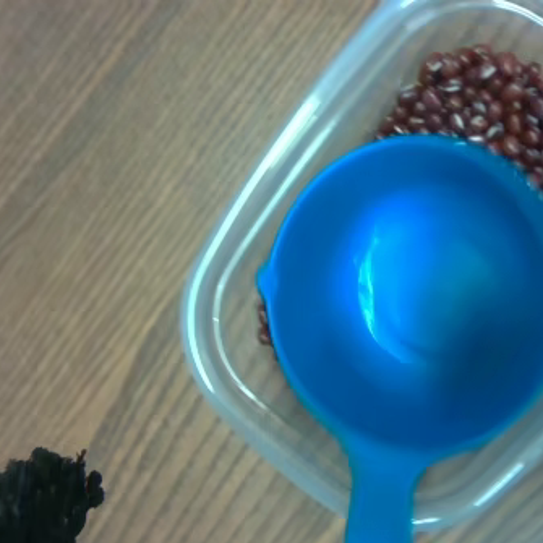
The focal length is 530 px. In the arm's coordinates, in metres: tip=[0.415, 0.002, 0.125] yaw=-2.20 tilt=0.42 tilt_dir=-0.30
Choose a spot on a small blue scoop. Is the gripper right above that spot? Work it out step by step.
Small blue scoop: pixel (419, 277)
Where the gripper would land: (372, 404)
Error right in the picture ≈ 0.012 m
Error up in the picture ≈ 0.036 m
Picture right, in the arm's axes = (cos(yaw), sin(yaw)) = (cos(-2.20), sin(-2.20)) = (-0.589, -0.808)
Picture up, in the arm's axes = (-sin(yaw), cos(yaw)) = (0.808, -0.589)
Move = error right · picture right + error up · picture up = 0.012 · (-0.589, -0.808) + 0.036 · (0.808, -0.589) = (0.022, -0.031) m
New position = tip + move = (0.415, 0.002) + (0.022, -0.031) = (0.437, -0.029) m
Distance to move = √(0.022² + (-0.031)²) = 0.038 m
Lined up (within 0.02 m)? 0.038 ≥ 0.02, so no
